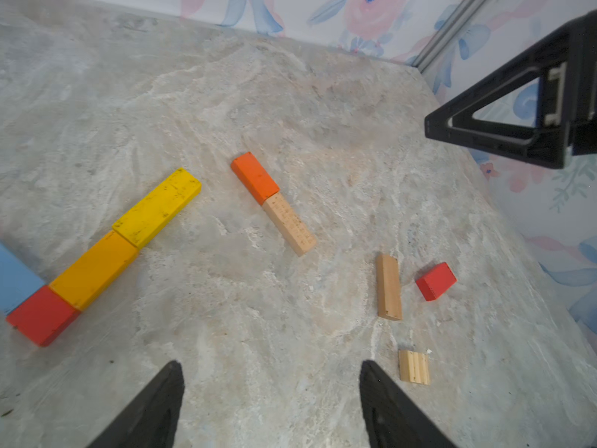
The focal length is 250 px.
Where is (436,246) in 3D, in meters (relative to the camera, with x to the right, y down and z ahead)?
(0.217, 0.034, 0.424)

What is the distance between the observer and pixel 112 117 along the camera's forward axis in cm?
26.2

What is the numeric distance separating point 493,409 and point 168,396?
1.400 feet

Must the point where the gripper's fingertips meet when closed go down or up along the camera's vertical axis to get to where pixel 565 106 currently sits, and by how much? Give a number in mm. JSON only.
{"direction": "up", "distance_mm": 109}

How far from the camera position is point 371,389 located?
0.09 metres

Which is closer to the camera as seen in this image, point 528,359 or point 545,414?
point 545,414

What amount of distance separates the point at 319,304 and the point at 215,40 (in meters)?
0.40

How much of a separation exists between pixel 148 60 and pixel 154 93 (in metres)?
0.05

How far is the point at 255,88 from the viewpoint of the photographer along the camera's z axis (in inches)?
15.09

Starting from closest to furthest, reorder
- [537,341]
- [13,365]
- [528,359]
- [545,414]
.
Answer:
[13,365], [545,414], [528,359], [537,341]

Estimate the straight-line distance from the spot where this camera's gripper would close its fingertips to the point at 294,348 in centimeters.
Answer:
17.4

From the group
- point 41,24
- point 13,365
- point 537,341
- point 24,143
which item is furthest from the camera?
point 537,341

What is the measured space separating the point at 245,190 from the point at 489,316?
409 mm

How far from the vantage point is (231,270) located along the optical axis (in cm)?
25.6

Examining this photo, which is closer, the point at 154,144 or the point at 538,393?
the point at 154,144

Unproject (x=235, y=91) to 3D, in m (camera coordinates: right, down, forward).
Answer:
(-0.094, -0.181, 0.361)

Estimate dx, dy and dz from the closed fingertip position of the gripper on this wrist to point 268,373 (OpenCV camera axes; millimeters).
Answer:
(-20, 81, 141)

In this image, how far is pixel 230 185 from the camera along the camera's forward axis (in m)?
0.30

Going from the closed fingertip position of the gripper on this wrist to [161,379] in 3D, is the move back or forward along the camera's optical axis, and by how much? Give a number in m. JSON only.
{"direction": "back", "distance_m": 0.017}

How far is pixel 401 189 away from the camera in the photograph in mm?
442

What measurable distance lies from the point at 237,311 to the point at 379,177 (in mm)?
308

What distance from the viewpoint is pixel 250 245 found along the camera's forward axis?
27.7cm

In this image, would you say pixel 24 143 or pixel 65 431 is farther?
pixel 24 143

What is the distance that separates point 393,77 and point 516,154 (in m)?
0.51

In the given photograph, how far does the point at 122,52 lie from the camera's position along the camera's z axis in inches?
11.86

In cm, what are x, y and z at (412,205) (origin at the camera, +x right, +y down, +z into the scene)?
(18.5, -2.7, 43.6)

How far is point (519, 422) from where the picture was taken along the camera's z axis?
0.35 m
